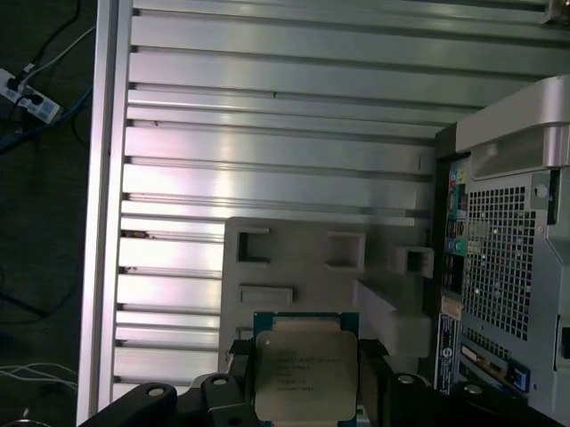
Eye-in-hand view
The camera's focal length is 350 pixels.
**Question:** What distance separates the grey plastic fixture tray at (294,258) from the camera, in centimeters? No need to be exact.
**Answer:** 38 cm

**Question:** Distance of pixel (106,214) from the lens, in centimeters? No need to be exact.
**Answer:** 38 cm

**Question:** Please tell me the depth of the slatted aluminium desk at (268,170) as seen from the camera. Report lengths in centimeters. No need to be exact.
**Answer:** 38 cm

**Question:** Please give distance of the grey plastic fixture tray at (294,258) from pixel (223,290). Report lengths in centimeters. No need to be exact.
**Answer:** 8 cm

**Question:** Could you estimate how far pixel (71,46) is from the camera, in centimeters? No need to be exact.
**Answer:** 118 cm

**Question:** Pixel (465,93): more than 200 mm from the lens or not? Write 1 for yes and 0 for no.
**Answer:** 1

